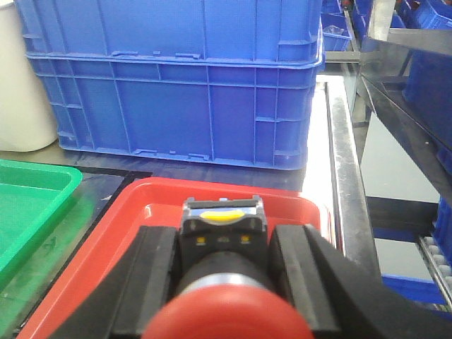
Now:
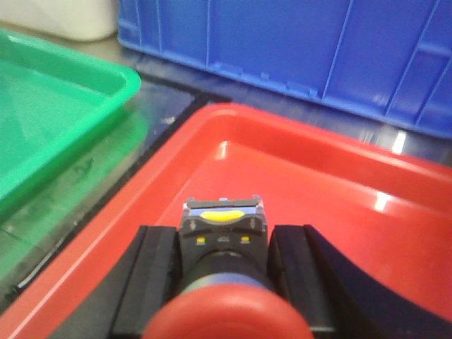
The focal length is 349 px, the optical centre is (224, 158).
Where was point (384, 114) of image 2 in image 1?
[252, 163]
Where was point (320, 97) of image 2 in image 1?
[211, 160]
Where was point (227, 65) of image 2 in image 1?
[144, 150]
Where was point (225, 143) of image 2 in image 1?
[150, 205]
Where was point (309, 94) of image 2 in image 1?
[204, 159]
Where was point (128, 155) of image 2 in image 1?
[81, 228]
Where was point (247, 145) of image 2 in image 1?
[164, 202]
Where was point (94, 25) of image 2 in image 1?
[38, 139]
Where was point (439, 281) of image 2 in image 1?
hidden
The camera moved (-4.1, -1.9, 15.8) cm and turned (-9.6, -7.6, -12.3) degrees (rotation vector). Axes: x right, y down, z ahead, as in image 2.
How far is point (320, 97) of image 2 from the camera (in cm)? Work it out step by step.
Match in image 1: (211, 160)
Lens distortion: small
With the camera's turn undone = (211, 160) rotated by (9.6, 7.6, 12.3) degrees = (264, 103)
Parallax in x = 264 − 320 = -56 px
Pixels from centre = 264 − 224 = 40 px
Depth = (focal length × move right − pixels from centre × move ahead) / parallax = (349 × (-4.1) − 40 × 15.8) / (-56) = (-1430.9 − 632) / (-56) = -2062.9 / (-56) = 36.8 cm
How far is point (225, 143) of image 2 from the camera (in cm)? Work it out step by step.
Match in image 1: (150, 205)
Lens distortion: small
With the camera's turn undone = (150, 205) rotated by (9.6, 7.6, 12.3) degrees = (195, 135)
Parallax in x = 195 − 225 = -30 px
Pixels from centre = 195 − 224 = -29 px
Depth = (focal length × move right − pixels from centre × move ahead) / parallax = (349 × (-4.1) − (-29) × 15.8) / (-30) = (-1430.9 − (-458.2)) / (-30) = -972.7 / (-30) = 32.4 cm
